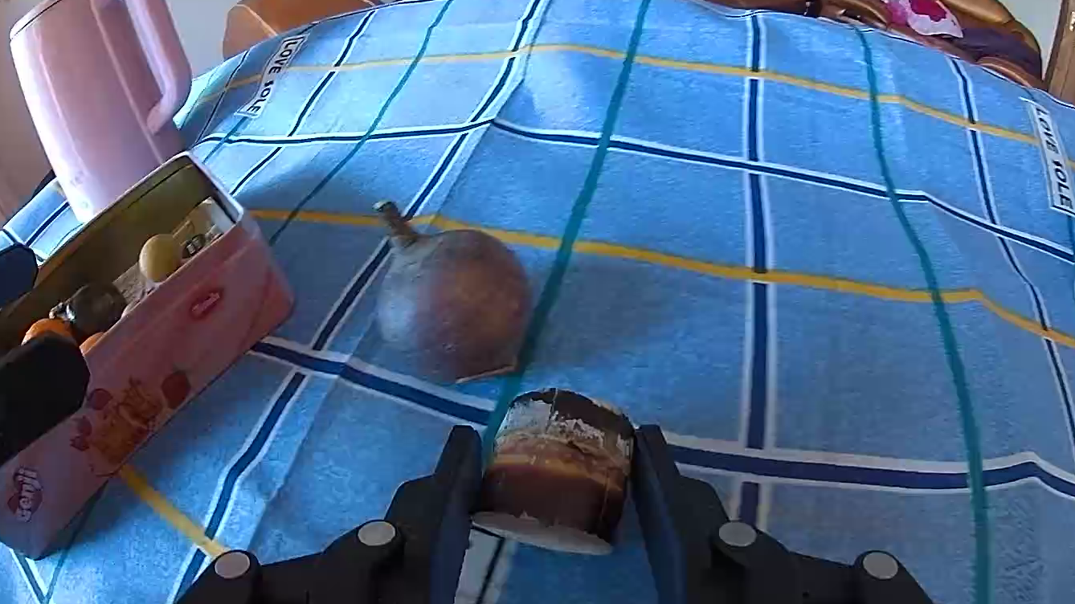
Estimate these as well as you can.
gripper opening for the dull purple-brown pomegranate: 5 cm
distance camera to the open pink tin box: 14 cm
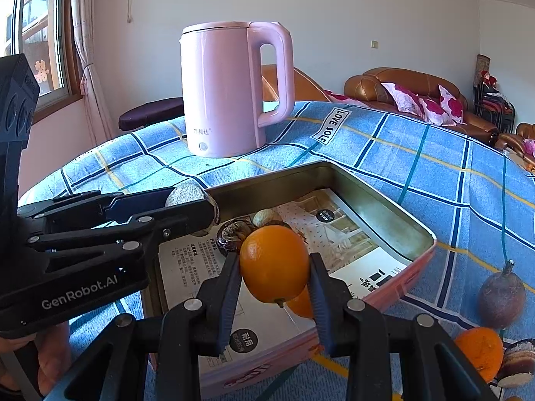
gripper opening for the orange: 3 cm
distance camera to the orange: 10 cm
